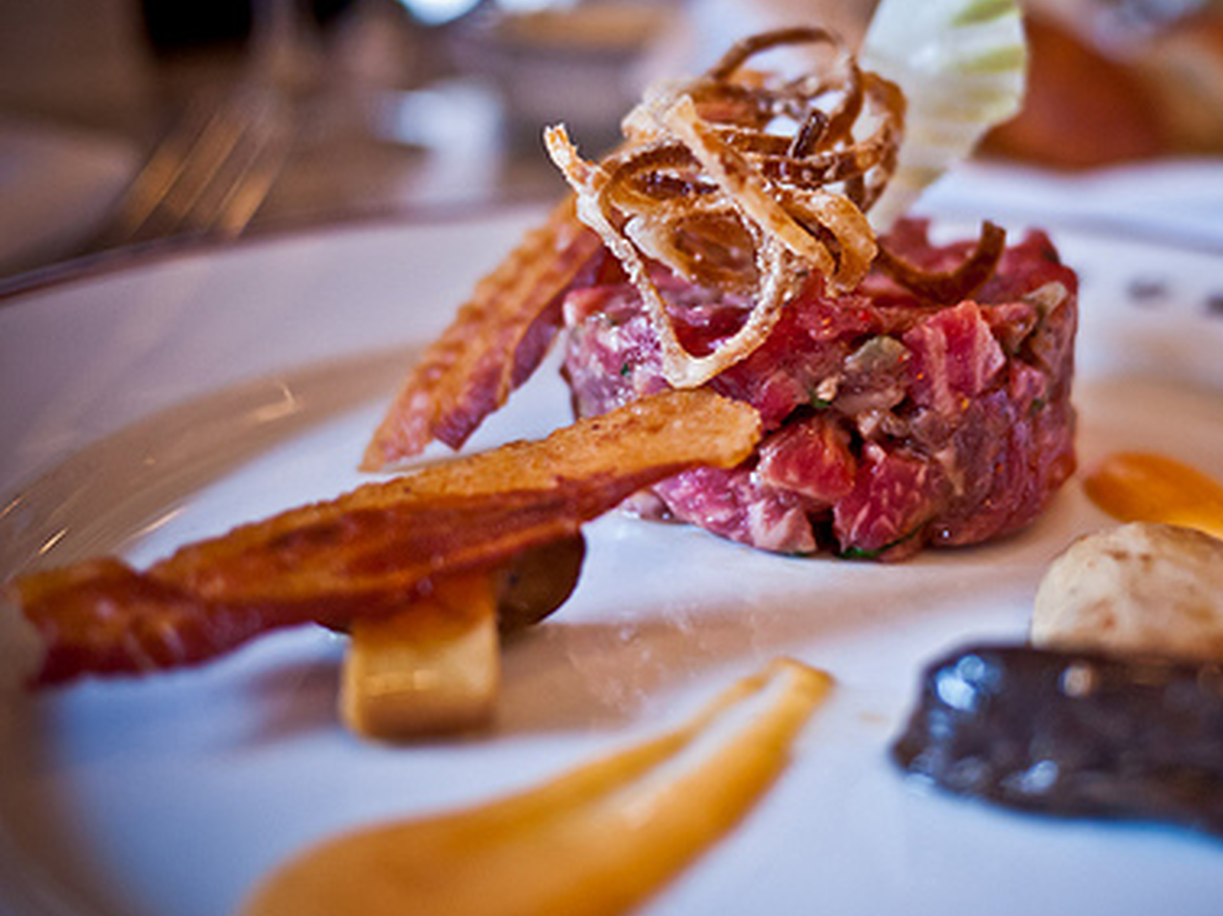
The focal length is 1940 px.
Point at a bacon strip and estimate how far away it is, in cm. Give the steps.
Position in the image: (373, 542)
Edges: (50, 645), (755, 419)
Span in the image = √((755 - 50)² + (645 - 419)²) = 740 px
Real span ≈ 9.3 cm
Depth = focal length × real span / span in the image = 1940 × 9.3 / 740 = 24.4 cm
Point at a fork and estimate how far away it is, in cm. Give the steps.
Position in the image: (208, 169)
Edges: (95, 247), (286, 101)
Span in the image = √((286 - 95)² + (247 - 101)²) = 240 px
Real span ≈ 5.7 cm
Depth = focal length × real span / span in the image = 1940 × 5.7 / 240 = 46.1 cm
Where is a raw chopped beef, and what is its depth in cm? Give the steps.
Position in the image: (868, 402)
Edges: (577, 409), (1069, 402)
Span in the image = √((1069 - 577)² + (409 - 402)²) = 492 px
Real span ≈ 7.2 cm
Depth = focal length × real span / span in the image = 1940 × 7.2 / 492 = 28.4 cm
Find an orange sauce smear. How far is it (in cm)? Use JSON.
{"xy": [516, 869], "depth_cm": 21.6}
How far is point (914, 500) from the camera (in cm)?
28.4
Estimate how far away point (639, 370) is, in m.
0.290
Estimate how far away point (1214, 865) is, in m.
0.225
